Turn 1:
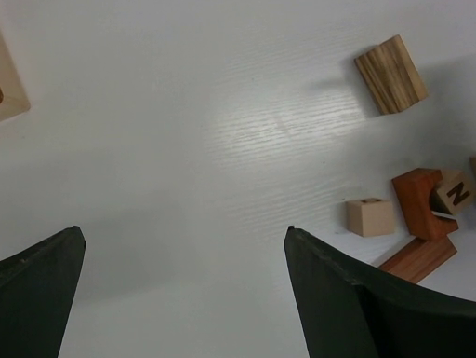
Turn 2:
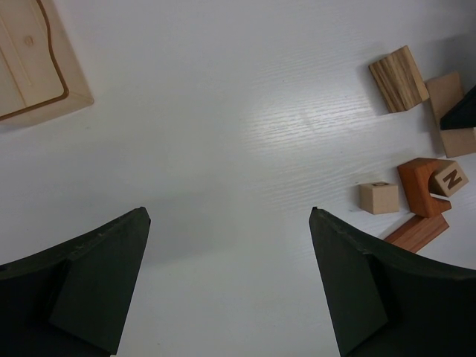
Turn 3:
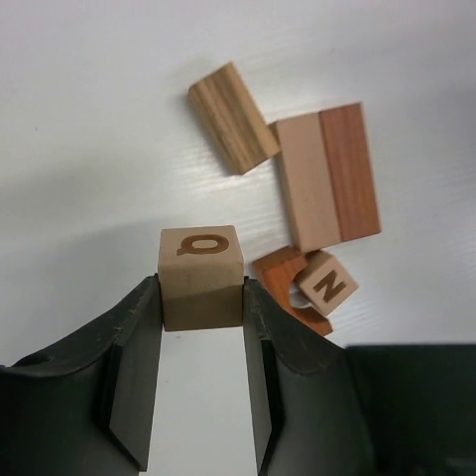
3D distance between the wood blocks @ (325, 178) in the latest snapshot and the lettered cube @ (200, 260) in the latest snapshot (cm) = 15
